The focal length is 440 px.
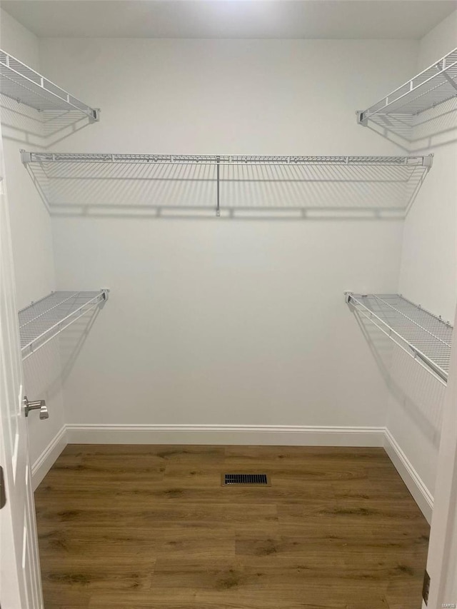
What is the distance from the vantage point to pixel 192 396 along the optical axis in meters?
2.92

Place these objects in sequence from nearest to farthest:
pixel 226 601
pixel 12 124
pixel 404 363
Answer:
pixel 226 601
pixel 12 124
pixel 404 363

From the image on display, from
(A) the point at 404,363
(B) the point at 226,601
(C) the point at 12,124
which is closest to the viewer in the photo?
(B) the point at 226,601

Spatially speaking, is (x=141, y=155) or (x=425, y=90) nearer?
(x=425, y=90)

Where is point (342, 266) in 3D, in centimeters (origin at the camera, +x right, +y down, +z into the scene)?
(71, -24, 272)

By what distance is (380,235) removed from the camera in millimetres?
2678

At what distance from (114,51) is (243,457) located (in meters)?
2.55

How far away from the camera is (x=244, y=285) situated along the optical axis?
275cm

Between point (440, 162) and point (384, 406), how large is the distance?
5.15 ft

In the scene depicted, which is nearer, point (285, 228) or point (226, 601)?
point (226, 601)

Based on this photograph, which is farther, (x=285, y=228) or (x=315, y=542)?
(x=285, y=228)

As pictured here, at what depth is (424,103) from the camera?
228 cm

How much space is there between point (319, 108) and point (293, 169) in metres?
0.37

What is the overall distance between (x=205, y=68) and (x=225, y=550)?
2548 mm

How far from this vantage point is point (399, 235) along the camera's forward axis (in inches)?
105

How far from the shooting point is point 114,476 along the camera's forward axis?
2639 millimetres

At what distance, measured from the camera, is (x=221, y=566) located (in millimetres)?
2010

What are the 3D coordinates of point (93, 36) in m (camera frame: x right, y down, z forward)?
(-0.74, -1.48, 2.41)

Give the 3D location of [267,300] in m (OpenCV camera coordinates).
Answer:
(0.25, -0.02, 2.78)

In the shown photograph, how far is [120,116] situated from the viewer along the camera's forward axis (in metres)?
2.53

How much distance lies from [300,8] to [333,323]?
5.65 ft

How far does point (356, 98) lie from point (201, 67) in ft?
2.97

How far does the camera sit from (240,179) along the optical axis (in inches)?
103
